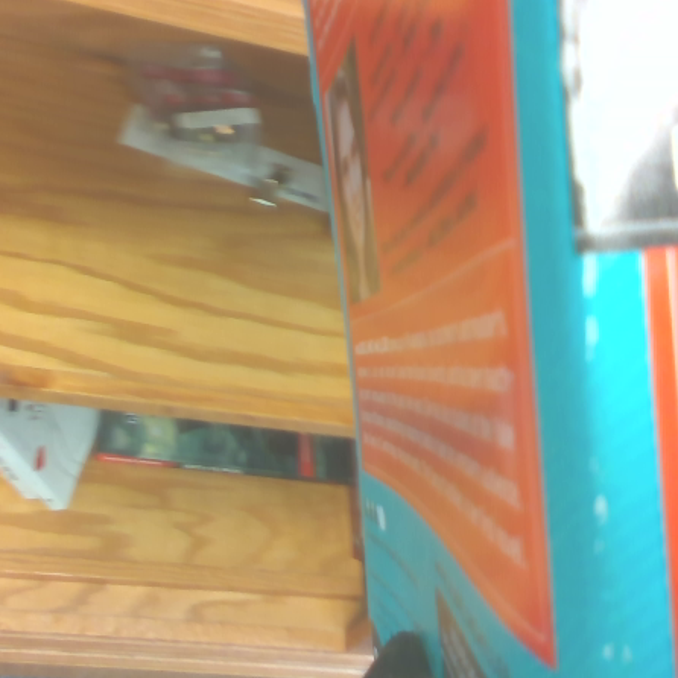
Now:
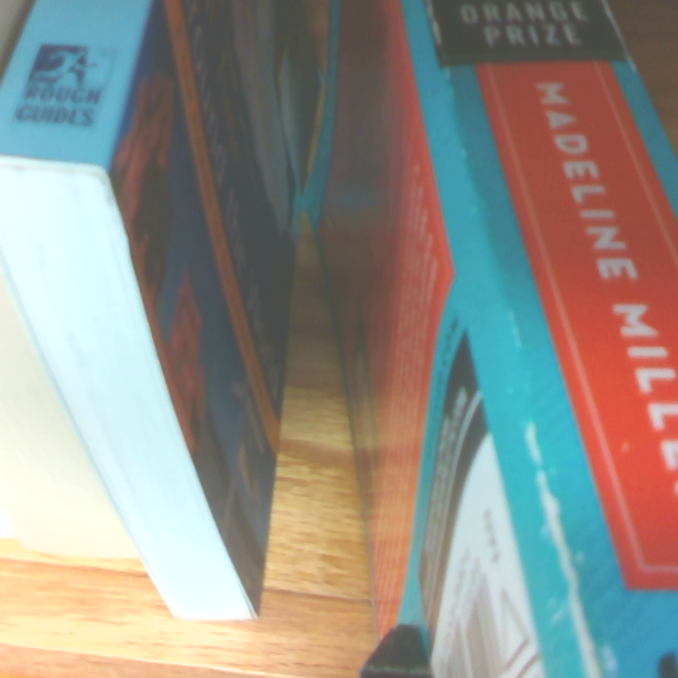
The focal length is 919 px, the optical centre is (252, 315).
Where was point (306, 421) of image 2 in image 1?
out of view
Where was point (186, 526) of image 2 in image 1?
out of view
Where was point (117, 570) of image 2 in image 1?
out of view
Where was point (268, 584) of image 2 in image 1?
out of view
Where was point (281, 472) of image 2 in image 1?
out of view
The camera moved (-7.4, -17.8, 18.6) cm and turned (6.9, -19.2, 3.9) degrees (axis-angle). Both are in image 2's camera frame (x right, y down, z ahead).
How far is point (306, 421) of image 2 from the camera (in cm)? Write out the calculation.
In image 1: out of view, so can't triangulate
Estimated depth ~ 24.3 cm
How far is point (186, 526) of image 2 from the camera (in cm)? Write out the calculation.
In image 1: out of view, so can't triangulate
Estimated depth ~ 17.8 cm
